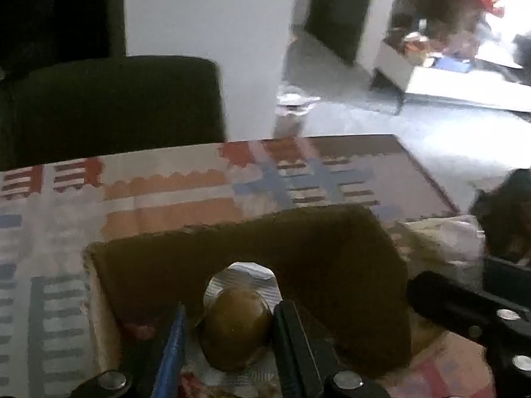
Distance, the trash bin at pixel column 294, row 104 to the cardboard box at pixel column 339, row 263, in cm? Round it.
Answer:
141 centimeters
